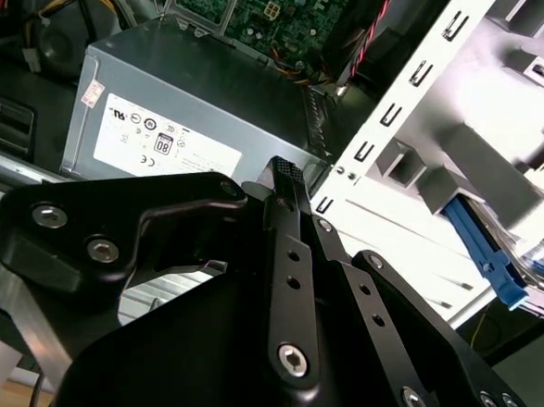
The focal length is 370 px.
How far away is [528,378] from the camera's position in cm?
168.9

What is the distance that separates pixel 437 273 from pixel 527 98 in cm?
22.5

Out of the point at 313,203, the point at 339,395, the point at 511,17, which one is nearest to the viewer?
the point at 339,395

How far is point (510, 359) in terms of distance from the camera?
1.789 metres

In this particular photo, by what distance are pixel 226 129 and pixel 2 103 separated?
12.6cm

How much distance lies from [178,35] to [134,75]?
0.310 ft

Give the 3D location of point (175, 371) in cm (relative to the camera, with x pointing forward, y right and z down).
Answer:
(6.1, -1.6, 2.8)

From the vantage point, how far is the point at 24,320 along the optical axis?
2.71 inches

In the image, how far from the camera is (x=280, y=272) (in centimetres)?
8.5

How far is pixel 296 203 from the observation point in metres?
0.131

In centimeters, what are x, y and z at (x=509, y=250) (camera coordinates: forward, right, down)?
(28.9, 18.6, 3.7)

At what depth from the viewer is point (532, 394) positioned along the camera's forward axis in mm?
1662

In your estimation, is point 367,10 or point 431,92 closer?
point 367,10

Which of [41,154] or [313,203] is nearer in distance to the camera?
[313,203]

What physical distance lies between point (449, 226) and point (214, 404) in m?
0.424

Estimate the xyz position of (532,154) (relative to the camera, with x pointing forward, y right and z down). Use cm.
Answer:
(36.6, 25.7, -4.8)

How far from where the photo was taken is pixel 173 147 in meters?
0.207

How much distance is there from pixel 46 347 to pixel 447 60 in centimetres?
17.9

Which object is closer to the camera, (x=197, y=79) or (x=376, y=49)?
(x=376, y=49)

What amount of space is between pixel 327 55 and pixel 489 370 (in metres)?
0.208

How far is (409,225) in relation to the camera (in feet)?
1.397

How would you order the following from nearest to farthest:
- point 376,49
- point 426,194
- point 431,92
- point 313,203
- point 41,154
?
point 376,49 < point 313,203 < point 41,154 < point 431,92 < point 426,194

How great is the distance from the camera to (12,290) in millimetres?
69
